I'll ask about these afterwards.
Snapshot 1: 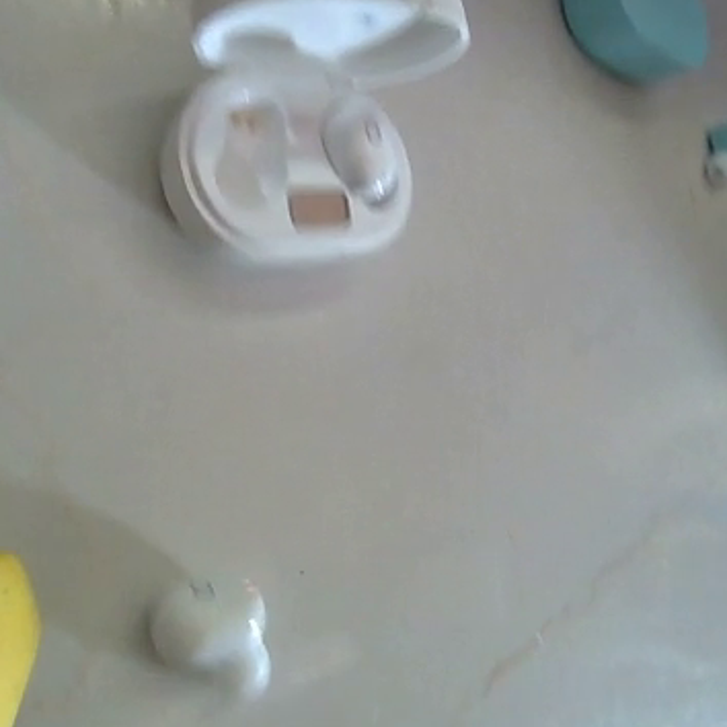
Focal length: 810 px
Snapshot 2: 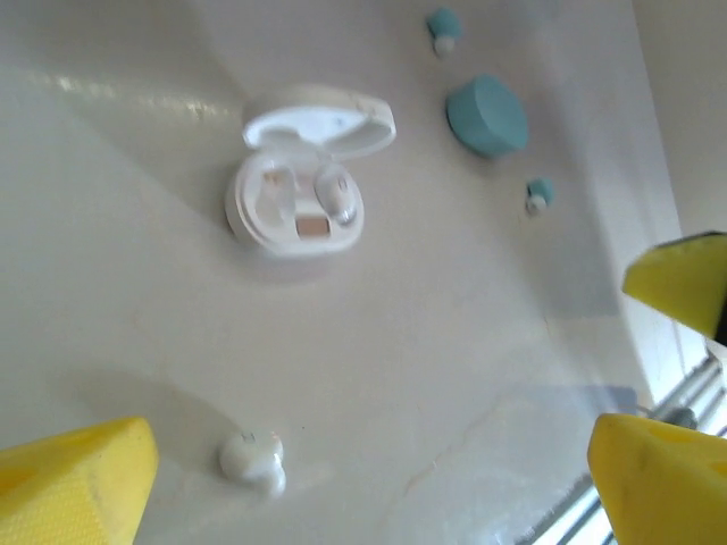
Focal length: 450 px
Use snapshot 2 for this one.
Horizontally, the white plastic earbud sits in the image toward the left.
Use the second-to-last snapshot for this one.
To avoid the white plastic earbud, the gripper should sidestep right.
